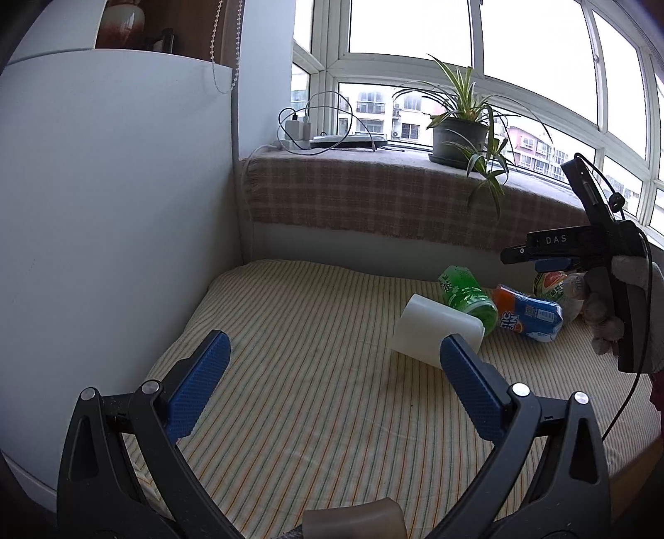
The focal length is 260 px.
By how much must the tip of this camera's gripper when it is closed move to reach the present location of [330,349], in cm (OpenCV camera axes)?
(-0.3, 7.3, 17.5)

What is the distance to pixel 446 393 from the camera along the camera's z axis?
243 mm

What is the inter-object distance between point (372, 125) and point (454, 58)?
559 mm

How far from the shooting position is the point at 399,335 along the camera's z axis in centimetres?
26.9

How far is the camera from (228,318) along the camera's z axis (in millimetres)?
337

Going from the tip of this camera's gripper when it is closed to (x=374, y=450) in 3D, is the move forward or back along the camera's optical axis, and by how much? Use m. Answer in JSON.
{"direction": "forward", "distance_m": 0.060}

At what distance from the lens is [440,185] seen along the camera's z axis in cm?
41.0

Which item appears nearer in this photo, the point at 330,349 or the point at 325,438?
the point at 325,438

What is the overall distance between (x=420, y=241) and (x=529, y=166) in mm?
1089

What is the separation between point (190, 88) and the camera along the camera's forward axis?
0.287 meters

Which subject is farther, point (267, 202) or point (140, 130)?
point (267, 202)

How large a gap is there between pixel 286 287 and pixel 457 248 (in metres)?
0.331

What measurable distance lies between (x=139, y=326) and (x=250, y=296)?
185mm

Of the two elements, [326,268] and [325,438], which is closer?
[325,438]

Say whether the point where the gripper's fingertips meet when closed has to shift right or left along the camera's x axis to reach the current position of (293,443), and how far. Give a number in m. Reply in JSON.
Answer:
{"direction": "left", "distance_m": 0.036}

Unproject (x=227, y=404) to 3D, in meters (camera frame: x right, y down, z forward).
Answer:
(-0.110, 0.148, 0.220)

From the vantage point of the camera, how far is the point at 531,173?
3.146ft

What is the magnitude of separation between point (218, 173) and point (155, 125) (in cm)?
18.2

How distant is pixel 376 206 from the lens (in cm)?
45.4

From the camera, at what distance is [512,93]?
786mm

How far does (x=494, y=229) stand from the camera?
41.9cm

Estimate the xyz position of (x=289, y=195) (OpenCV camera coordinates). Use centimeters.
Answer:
(-8.3, -12.9, 47.6)

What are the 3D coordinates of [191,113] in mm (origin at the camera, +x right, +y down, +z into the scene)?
(-226, -239, 312)

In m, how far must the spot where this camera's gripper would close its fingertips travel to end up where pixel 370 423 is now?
0.157

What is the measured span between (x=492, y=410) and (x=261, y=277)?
42.1cm

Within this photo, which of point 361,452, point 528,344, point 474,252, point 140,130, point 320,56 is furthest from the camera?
point 320,56

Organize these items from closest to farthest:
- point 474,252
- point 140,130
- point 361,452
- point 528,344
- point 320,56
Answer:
point 361,452 → point 140,130 → point 528,344 → point 474,252 → point 320,56
